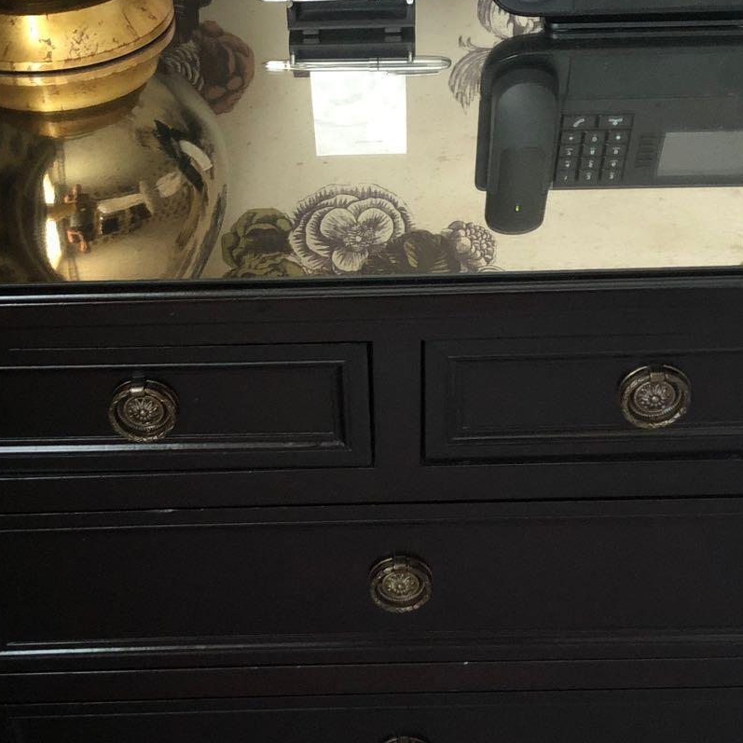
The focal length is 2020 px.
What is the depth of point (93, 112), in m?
1.360
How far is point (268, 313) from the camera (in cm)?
121.2
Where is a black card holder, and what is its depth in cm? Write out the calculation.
Location: (348, 21)
Endpoints: (286, 8), (415, 36)
Span in pixels = sqrt((415 - 286)**2 + (36 - 8)**2) = 132 px
Real span ~ 9.4 cm
Distance = focal length * real span / span in pixels = 2020 * 9.4 / 132 = 143.8 cm
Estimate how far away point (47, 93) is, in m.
1.379
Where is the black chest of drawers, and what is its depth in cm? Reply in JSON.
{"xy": [394, 573], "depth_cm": 133.7}
